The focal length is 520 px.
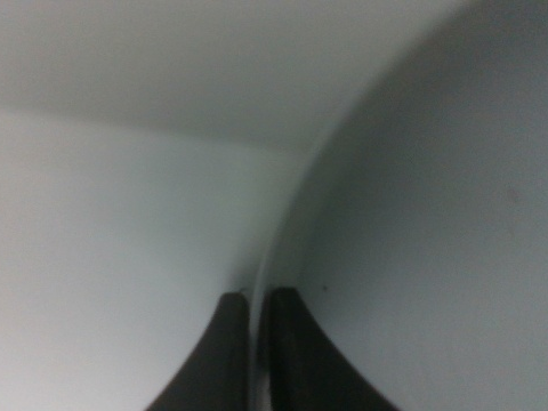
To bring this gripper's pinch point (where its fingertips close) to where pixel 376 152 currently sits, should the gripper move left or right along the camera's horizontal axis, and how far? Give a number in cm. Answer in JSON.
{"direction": "right", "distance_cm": 2.7}

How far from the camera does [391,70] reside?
121 millimetres

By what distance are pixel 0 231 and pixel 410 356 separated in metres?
0.106

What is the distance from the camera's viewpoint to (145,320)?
12.7 centimetres

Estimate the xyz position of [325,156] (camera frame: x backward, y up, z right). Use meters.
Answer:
(-0.123, 0.012, 0.012)

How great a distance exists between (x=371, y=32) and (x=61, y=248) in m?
0.086

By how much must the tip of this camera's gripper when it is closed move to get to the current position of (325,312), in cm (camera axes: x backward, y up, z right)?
(-1.3, 0.2, 1.6)

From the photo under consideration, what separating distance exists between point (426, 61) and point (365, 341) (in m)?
0.071

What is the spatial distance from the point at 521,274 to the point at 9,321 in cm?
12.9

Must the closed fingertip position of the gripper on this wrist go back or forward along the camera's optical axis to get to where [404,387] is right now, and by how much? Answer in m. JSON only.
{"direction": "forward", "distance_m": 0.022}

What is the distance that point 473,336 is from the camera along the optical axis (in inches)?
5.54

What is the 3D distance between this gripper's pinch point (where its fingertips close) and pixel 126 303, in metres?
0.035

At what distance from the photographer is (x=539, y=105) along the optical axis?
0.129 m

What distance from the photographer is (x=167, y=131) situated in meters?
0.115

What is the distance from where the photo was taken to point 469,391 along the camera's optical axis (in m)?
0.145

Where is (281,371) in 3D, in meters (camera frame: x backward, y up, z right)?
(-0.093, -0.030, 0.001)

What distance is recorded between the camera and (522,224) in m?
0.136

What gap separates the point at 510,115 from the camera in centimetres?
12.8

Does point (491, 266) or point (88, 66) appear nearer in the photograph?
point (88, 66)

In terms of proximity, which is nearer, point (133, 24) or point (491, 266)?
point (133, 24)

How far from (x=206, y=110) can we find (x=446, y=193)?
62 mm

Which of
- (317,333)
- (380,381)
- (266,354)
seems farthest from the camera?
(380,381)

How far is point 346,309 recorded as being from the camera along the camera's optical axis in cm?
13.3

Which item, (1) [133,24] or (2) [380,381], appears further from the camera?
(2) [380,381]

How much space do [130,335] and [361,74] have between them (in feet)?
0.276

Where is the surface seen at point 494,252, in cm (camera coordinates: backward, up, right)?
(-13.6, -1.2, 5.6)

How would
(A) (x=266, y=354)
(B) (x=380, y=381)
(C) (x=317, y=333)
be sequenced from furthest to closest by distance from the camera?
(B) (x=380, y=381)
(A) (x=266, y=354)
(C) (x=317, y=333)
